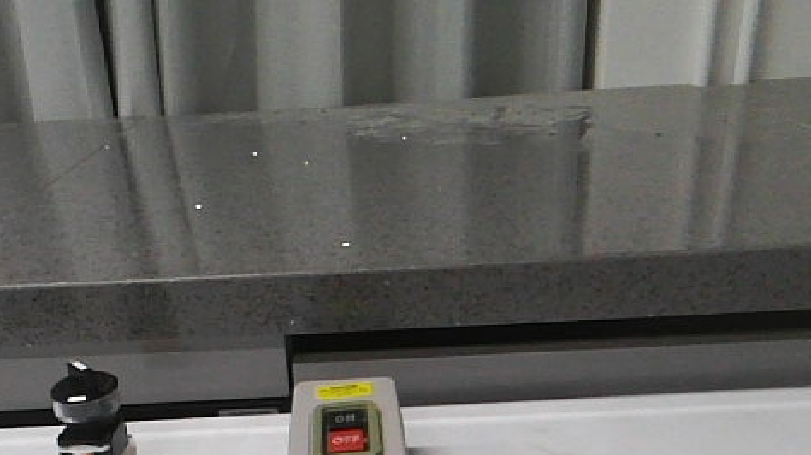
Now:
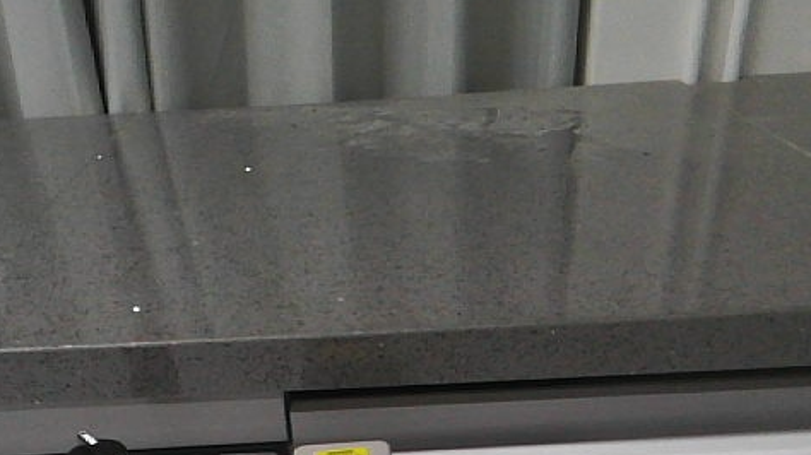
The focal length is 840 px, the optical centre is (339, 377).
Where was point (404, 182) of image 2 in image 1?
[412, 159]
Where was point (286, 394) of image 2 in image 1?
[288, 339]
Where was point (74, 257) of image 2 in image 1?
[74, 218]
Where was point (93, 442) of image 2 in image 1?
[83, 368]
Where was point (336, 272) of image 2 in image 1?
[341, 226]
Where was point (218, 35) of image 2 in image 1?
[228, 41]
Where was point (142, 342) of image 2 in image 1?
[139, 280]
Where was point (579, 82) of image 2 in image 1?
[588, 88]
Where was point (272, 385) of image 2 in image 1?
[274, 328]
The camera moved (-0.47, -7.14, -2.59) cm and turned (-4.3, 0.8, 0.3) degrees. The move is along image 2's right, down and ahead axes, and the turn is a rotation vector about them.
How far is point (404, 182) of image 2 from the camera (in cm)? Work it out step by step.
In image 1: (412, 159)
Lens distortion: small
Without the rotation = (412, 159) rotated by (4.3, -0.8, -0.3) degrees = (400, 90)
Disparity in y = 90 - 182 = -92 px
Pixels from centre = 90 - 377 = -287 px
Depth = (focal length * move down - pixels from centre * move ahead) / disparity = (840 * (-7.14) - (-287) * (-2.59)) / (-92) = (-5997.6 - 743.33) / (-92) = -6740.93 / (-92) = 73.3 cm
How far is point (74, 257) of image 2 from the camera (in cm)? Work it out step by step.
In image 1: (74, 218)
Lens distortion: small
Without the rotation = (74, 218) rotated by (4.3, -0.8, -0.3) degrees = (55, 152)
Disparity in y = 152 - 257 = -105 px
Pixels from centre = 152 - 377 = -225 px
Depth = (focal length * move down - pixels from centre * move ahead) / disparity = (840 * (-7.14) - (-225) * (-2.59)) / (-105) = (-5997.6 - 582.75) / (-105) = -6580.35 / (-105) = 62.7 cm
